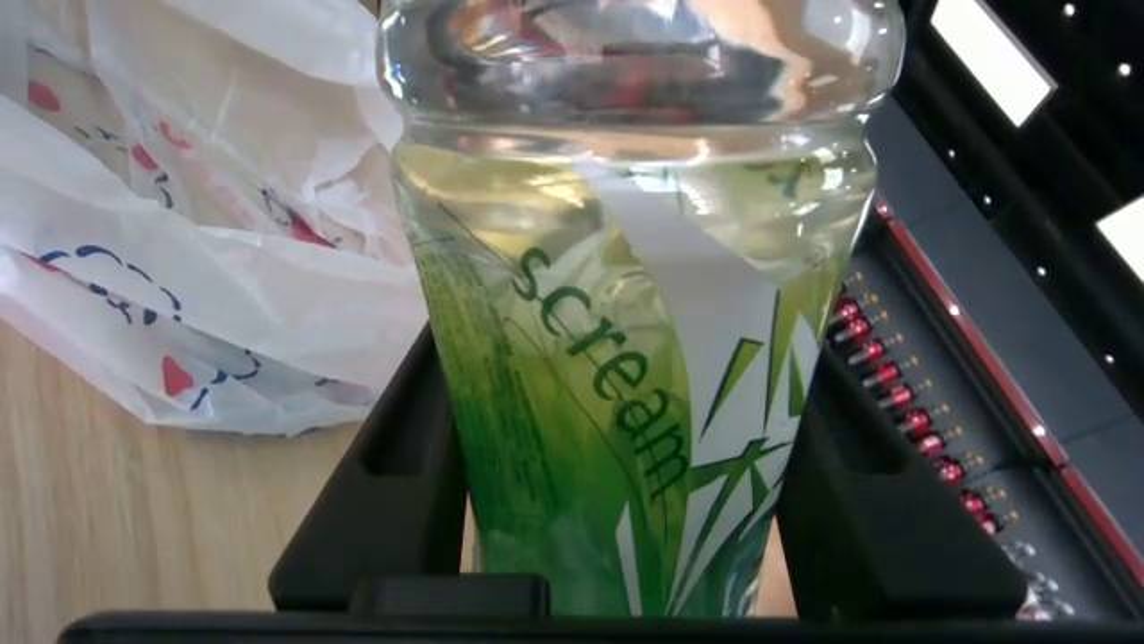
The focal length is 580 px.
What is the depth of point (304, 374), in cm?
16.5
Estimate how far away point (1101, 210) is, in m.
2.854
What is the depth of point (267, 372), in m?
0.157
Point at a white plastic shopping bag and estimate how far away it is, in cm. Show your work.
Pixel: (240, 330)
Edge pixels: (131, 410), (205, 228)
Span in the image = sqrt((205 - 131)^2 + (410 - 228)^2) = 196 px
Physical span: about 4.8 cm
Depth = focal length * physical span / span in the image = 580 * 4.8 / 196 = 14.2 cm
